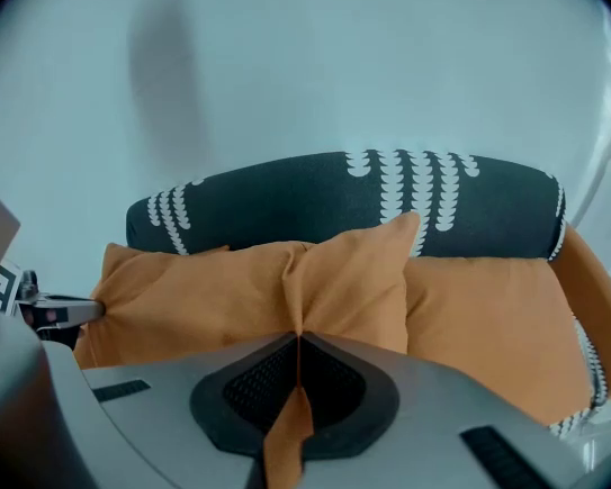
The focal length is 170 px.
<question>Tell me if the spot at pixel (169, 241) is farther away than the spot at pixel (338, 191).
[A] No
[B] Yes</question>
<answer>B</answer>
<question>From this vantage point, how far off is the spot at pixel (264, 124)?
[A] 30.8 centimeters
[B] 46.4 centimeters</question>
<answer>A</answer>
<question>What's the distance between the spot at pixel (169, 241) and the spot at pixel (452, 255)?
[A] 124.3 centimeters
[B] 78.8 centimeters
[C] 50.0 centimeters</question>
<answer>B</answer>
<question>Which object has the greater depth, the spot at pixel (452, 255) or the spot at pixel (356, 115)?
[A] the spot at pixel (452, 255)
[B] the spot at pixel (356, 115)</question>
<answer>A</answer>
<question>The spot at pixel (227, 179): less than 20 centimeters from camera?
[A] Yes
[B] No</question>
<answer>B</answer>
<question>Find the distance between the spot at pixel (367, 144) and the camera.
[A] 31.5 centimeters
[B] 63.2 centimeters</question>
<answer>A</answer>
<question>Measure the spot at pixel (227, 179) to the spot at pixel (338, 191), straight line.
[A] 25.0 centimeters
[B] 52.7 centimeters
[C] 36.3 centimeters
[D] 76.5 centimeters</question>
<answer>A</answer>
